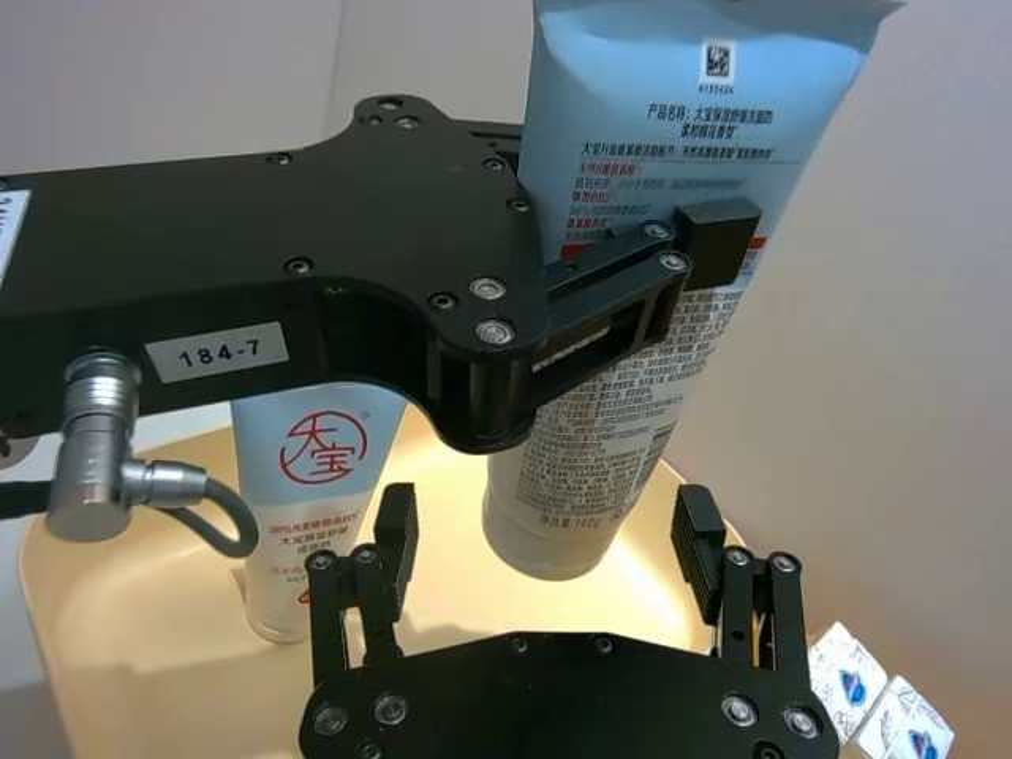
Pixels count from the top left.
The red circle logo seen at (321,451) measures 36mm across.
